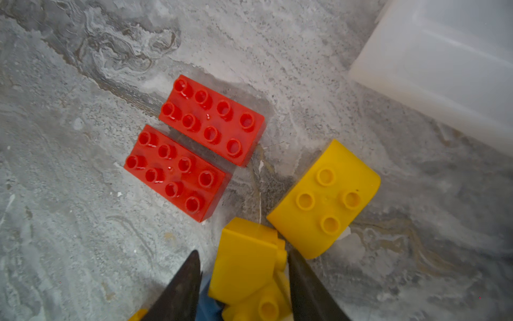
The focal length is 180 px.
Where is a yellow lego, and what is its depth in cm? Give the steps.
Position in the image: (314, 213)
Edges: (289, 241), (360, 160)
Span in the image = √((360 − 289)² + (241 − 160)²) = 108 px
True span ≈ 5.8 cm
Distance from the camera = focal length × true span ÷ span in the image = 180 × 5.8 ÷ 108 = 9.7 cm
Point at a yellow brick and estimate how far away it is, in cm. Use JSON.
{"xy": [266, 305], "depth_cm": 8.4}
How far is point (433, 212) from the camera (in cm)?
10.2
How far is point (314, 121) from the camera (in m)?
0.119
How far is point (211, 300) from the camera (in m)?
0.093
